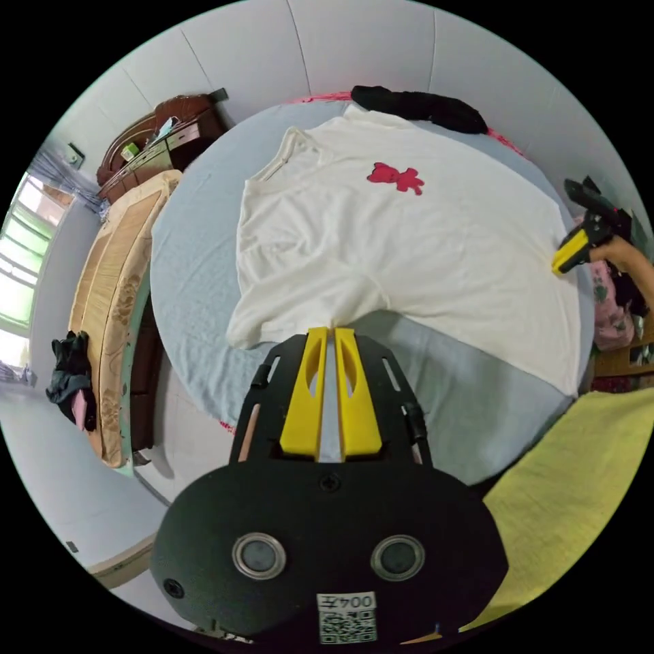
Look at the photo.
Input: What distance separates point x=471, y=272 from the camera?
Output: around 10.6 in
Input: What distance is point x=423, y=248 from the camera at?
Output: around 11.1 in
Input: does point x=472, y=281 sit further than 20 in away from the lens
(Y/N)
Output: N
Input: Say which is nearer to the lens: point x=234, y=318 or point x=182, y=220.
Output: point x=234, y=318
Input: Looking at this photo, what's the depth of point x=357, y=319?
Output: around 11.0 in
